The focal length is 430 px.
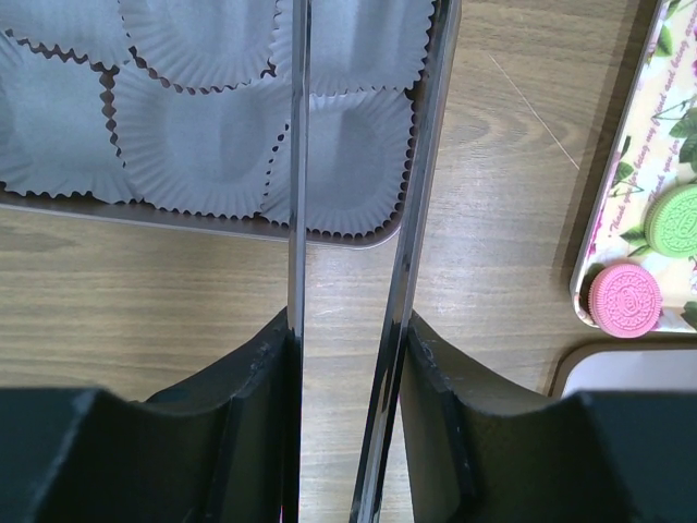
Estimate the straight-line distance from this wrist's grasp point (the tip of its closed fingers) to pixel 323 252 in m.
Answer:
0.097

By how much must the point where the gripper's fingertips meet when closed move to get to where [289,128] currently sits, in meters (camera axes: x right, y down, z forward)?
(-0.026, -0.079, 0.041)

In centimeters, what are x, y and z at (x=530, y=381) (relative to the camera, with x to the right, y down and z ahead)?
(12.3, 8.1, 29.1)

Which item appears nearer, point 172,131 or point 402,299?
point 402,299

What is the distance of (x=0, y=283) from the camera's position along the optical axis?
229 mm

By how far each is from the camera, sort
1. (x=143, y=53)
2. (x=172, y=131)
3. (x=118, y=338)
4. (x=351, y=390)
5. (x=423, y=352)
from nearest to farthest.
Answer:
1. (x=423, y=352)
2. (x=143, y=53)
3. (x=172, y=131)
4. (x=118, y=338)
5. (x=351, y=390)

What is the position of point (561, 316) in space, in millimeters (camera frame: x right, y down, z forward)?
(136, 33, 274)

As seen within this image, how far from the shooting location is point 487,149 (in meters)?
0.230

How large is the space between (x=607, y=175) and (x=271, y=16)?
0.613 feet

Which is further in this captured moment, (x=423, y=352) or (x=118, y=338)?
(x=118, y=338)

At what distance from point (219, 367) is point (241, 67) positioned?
0.138 m

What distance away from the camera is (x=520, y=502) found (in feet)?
0.152

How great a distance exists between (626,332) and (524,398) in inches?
9.02

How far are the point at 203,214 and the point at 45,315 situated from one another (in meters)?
0.125

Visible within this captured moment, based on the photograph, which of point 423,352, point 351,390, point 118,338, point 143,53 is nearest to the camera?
point 423,352

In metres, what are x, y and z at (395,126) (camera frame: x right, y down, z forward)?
(0.021, -0.065, 0.201)

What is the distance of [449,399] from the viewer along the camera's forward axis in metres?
0.071

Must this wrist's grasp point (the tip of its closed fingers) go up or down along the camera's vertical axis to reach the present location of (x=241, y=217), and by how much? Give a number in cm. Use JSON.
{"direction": "up", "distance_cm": 4.0}

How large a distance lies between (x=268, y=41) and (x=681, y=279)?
28.2 cm

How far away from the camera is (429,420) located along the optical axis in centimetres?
8.0

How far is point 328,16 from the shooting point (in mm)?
196

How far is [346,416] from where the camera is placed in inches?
11.24

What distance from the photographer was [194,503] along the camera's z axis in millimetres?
57

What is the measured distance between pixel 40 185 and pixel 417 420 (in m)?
0.186

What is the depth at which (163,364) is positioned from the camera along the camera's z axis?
257 millimetres

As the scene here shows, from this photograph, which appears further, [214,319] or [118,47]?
[214,319]

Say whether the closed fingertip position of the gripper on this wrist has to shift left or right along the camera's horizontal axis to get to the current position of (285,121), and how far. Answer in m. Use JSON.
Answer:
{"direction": "left", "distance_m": 0.027}
